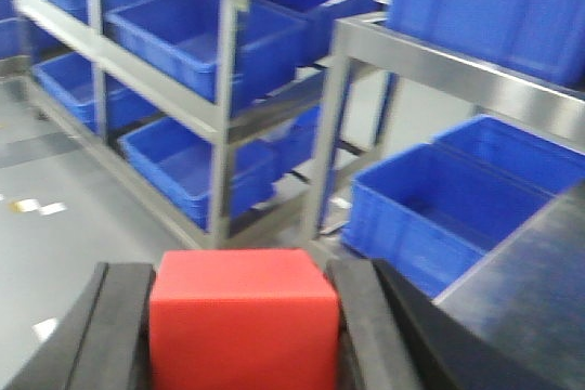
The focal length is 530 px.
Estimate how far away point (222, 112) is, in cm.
129.0
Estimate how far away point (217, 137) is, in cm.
133.8
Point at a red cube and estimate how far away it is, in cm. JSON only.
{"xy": [244, 321], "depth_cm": 9.3}
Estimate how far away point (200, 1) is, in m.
1.76
